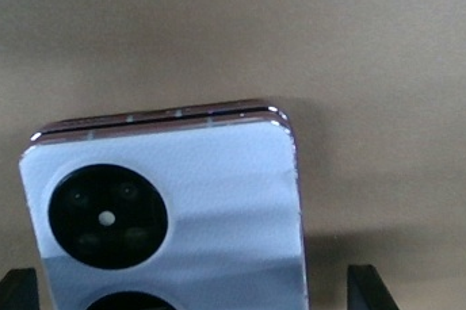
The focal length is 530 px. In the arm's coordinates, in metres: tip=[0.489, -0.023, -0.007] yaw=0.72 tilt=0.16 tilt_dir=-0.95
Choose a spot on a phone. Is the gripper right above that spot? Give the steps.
Phone: pixel (171, 253)
Where the gripper would land: (193, 276)
Error right in the picture ~ -0.004 m
Error up in the picture ~ 0.018 m
Picture right, in the arm's axes = (cos(yaw), sin(yaw)) = (cos(0.72), sin(0.72)) = (0.752, 0.659)
Picture up, in the arm's axes = (-sin(yaw), cos(yaw)) = (-0.659, 0.752)
Move = error right * picture right + error up * picture up = -0.004 * (0.752, 0.659) + 0.018 * (-0.659, 0.752) = (-0.015, 0.011) m
Goal = tip + move = (0.489, -0.023) + (-0.015, 0.011) = (0.474, -0.012) m
Length of the move = sqrt((-0.015)**2 + 0.011**2) = 0.019 m
Lined up (within 0.02 m)? 0.019 < 0.02, so yes
